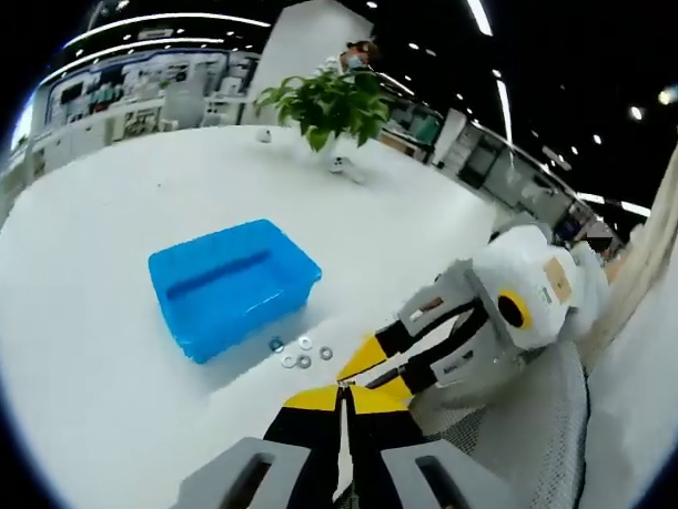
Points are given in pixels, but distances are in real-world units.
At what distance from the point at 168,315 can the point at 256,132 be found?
3.237 ft

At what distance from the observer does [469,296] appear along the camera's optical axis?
14.8 centimetres

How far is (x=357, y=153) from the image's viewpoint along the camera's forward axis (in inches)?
41.55

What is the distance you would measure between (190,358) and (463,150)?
245.31 inches

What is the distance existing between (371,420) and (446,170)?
6.200m

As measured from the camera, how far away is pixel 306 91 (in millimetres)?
530

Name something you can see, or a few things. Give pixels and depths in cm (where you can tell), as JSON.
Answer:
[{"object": "table", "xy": [102, 373]}, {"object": "blue container", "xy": [240, 315], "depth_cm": 18.8}]

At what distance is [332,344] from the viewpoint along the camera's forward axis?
0.249 meters

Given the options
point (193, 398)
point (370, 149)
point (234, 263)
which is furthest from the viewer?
point (370, 149)

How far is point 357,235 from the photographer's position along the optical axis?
17.65 inches

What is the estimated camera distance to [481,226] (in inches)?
32.87

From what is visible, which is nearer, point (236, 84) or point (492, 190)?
point (236, 84)

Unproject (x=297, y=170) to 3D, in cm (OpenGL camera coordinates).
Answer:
(-11.8, 24.2, -63.4)

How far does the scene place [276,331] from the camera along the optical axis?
0.789ft

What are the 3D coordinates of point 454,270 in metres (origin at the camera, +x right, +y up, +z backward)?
(0.083, -0.010, -0.155)

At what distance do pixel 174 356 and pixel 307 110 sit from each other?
63.0 cm

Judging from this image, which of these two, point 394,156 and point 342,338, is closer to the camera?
point 342,338

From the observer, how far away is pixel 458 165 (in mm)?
5019
